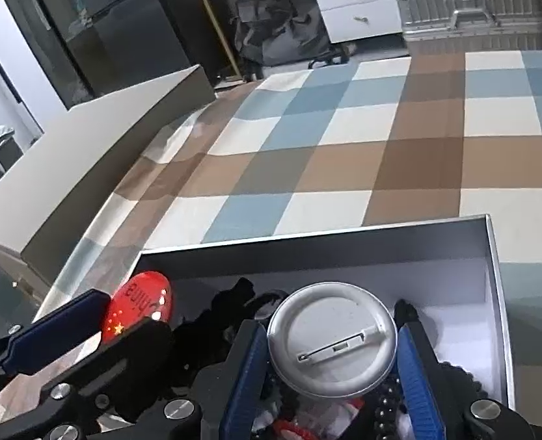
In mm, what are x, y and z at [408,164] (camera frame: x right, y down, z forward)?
(103, -43, 289)

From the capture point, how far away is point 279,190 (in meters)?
0.329

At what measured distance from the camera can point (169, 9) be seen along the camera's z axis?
66.34 inches

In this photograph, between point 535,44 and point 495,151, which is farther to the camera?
point 535,44

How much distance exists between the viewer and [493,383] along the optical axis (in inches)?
5.71

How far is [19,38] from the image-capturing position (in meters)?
2.202

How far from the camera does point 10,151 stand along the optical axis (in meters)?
1.461

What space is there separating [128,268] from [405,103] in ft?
0.969

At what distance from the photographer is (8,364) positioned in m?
0.133

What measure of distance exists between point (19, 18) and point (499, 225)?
3.006 meters

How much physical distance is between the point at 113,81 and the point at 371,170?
233.6 centimetres

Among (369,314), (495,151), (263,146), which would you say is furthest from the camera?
(263,146)

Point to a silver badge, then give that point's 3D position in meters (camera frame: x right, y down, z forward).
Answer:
(332,340), at (0.019, 0.039, 0.125)

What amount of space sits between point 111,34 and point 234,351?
220.2cm

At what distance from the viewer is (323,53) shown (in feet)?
5.427

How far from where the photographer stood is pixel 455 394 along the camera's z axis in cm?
7.9

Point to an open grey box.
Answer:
[496, 291]

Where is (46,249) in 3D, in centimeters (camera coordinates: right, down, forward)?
(-24.6, 3.0, 38.6)

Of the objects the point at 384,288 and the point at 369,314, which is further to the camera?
the point at 384,288
